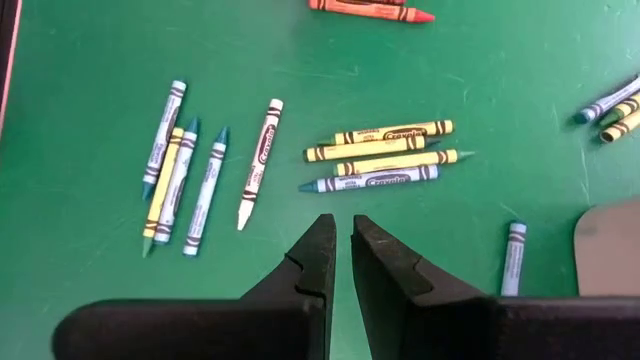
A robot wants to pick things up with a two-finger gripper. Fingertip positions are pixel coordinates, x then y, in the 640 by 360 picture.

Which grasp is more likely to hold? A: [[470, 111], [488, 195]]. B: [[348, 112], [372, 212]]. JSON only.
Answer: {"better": "B", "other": "misses"}

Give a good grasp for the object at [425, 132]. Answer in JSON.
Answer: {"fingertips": [[364, 104], [383, 217]]}

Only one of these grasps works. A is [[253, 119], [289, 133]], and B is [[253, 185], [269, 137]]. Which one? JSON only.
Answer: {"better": "A", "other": "too_narrow"}

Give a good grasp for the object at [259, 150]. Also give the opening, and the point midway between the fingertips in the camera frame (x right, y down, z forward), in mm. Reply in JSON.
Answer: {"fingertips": [[239, 159], [281, 168]], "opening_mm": 31, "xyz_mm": [-39, -9, 223]}

